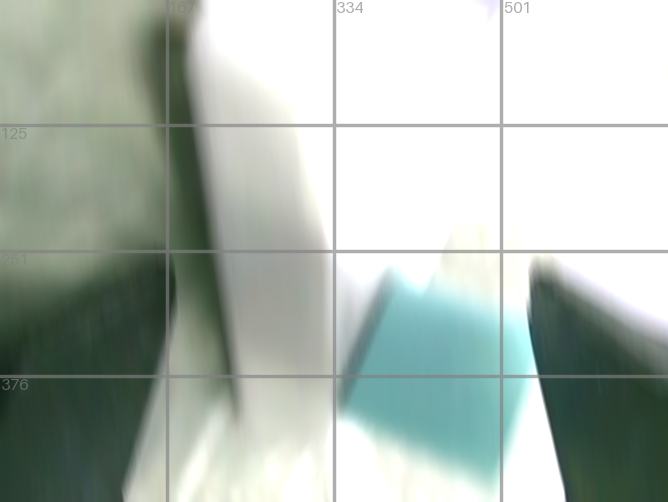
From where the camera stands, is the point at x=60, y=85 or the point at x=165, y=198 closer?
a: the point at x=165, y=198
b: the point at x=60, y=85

b: the point at x=60, y=85

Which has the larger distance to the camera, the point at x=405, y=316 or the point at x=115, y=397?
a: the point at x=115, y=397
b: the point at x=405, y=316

b: the point at x=405, y=316

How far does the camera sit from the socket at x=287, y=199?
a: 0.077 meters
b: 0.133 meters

b: 0.133 meters

